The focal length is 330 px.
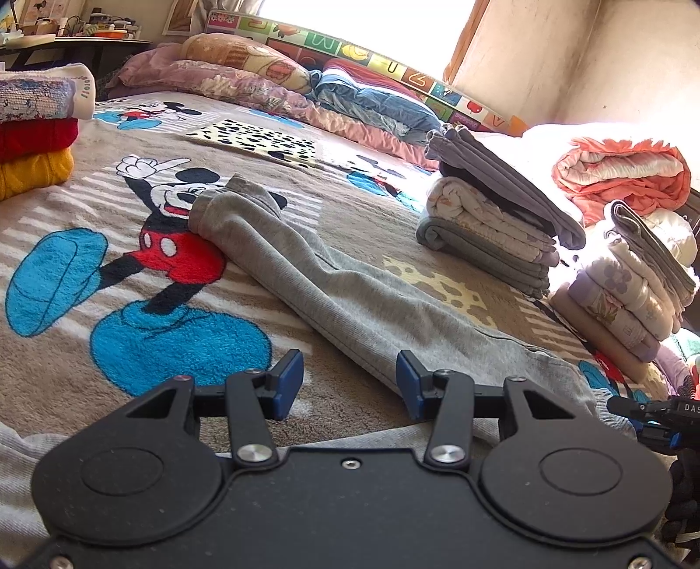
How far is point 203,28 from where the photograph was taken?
1085mm

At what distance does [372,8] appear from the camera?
1.18 meters

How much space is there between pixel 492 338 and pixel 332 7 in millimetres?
1656

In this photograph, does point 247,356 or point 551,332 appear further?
point 551,332

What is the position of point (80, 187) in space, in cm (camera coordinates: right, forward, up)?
(-29.4, 25.0, 10.3)

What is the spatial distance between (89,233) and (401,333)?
27.4cm

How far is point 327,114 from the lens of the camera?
1034 mm

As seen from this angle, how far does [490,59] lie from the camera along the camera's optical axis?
1341mm

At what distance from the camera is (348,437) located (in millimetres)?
163

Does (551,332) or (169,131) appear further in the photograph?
(169,131)

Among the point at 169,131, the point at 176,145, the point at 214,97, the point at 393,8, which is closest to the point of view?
the point at 176,145

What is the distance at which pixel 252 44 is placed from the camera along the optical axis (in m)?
1.01

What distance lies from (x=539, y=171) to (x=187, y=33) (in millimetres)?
1674

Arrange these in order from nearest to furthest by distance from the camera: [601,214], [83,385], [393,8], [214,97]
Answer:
[83,385], [601,214], [214,97], [393,8]

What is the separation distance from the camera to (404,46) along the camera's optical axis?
4.298 ft

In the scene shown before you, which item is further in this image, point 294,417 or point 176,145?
point 176,145

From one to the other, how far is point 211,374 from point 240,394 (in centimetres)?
9.1

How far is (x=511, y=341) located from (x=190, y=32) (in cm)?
177.9

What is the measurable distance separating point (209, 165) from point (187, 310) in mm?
310

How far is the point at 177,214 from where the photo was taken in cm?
27.9

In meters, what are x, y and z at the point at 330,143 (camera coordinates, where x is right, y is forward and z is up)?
(-0.059, 0.867, 0.393)

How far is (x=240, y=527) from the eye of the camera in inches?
1.57

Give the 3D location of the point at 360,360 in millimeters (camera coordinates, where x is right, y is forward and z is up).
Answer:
(5, 201, -48)
